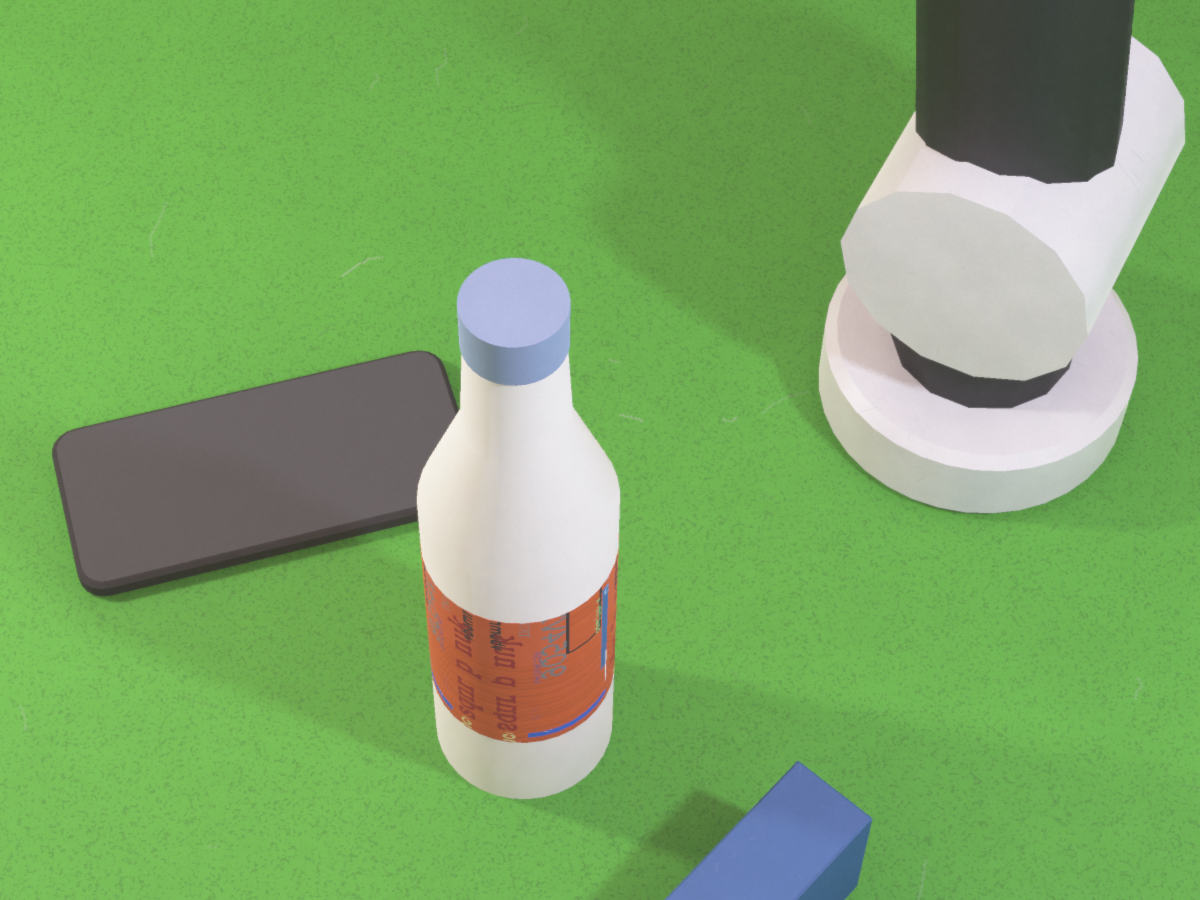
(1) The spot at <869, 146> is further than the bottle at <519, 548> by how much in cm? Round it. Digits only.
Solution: 29
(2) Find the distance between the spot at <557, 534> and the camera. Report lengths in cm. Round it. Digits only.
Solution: 72
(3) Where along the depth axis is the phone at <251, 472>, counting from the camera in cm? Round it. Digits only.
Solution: 90
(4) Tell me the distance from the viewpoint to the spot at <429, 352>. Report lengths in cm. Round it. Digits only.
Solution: 93
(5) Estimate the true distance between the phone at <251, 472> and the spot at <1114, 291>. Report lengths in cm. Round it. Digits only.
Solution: 32
